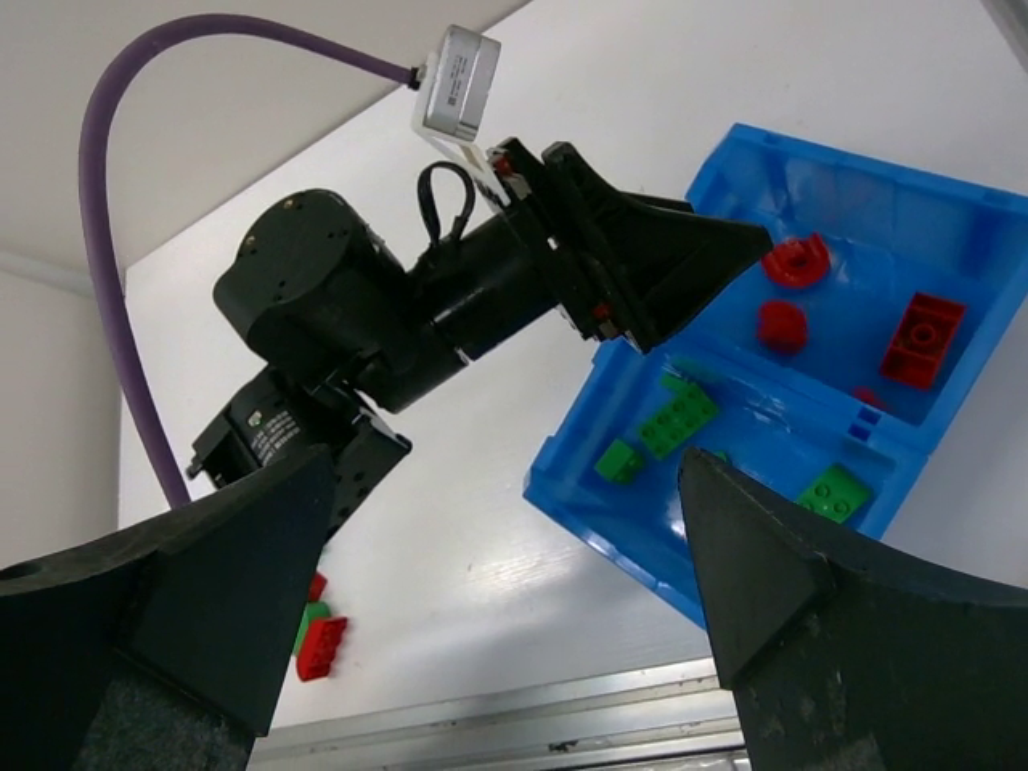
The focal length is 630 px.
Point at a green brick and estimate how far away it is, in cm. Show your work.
Pixel: (691, 410)
Edge pixels: (647, 448), (706, 395)
Size in pixels = √((706 - 647)² + (448 - 395)²) = 79 px
Actual size ≈ 6.3 cm
Depth = focal length · actual size / size in pixels = 630 · 6.3 / 79 = 50.2 cm
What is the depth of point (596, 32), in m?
0.65
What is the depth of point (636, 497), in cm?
52.0
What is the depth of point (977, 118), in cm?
46.4
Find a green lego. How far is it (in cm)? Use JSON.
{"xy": [837, 493], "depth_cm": 43.6}
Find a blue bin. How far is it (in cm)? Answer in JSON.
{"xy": [905, 232], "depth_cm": 42.9}
